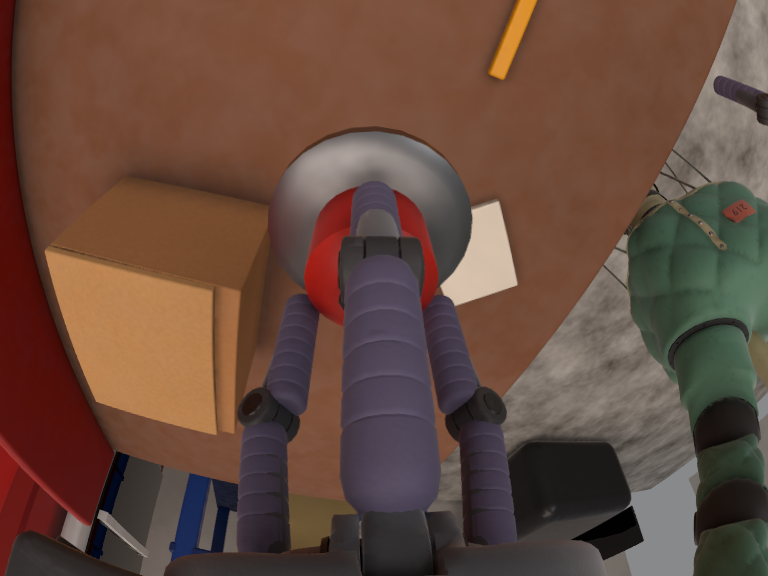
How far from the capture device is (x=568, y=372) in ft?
6.583

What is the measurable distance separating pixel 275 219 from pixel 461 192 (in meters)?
0.079

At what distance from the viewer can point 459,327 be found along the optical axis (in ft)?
0.444

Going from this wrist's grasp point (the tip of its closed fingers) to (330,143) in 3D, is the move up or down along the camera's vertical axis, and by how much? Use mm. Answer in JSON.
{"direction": "up", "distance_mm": 57}

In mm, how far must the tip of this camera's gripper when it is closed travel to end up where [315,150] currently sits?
60

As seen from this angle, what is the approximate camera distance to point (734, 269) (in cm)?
43.3

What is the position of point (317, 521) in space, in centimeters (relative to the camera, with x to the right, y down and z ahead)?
(-21.1, 74.0, 104.3)

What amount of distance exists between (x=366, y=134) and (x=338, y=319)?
7.0 centimetres

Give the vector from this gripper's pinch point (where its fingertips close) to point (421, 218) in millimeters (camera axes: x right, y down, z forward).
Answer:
(19, -29, 16)

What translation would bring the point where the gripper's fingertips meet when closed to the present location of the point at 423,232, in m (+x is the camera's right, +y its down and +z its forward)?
(0.018, -0.022, 0.005)

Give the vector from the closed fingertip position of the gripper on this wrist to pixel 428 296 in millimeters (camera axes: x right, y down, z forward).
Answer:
(20, 1, 5)

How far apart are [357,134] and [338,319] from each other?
70 mm

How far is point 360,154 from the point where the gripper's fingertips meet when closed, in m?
0.053

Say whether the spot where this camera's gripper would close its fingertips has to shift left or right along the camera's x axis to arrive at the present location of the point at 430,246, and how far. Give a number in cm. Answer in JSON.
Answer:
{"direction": "right", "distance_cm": 2.1}

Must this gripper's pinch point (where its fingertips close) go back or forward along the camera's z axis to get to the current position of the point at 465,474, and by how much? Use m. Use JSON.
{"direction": "back", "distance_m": 0.036}

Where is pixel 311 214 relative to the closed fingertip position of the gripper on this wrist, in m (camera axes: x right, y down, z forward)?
(-0.026, -0.032, 0.022)

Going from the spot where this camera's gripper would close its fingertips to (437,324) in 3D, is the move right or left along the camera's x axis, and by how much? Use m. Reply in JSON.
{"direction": "right", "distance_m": 0.023}

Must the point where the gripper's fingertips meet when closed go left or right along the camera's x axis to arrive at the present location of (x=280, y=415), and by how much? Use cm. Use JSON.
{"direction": "left", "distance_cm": 2.7}

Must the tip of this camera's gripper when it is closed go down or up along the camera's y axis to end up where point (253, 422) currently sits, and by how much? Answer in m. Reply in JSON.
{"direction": "down", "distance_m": 0.036}

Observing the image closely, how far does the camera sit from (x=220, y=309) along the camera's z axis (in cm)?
27.8
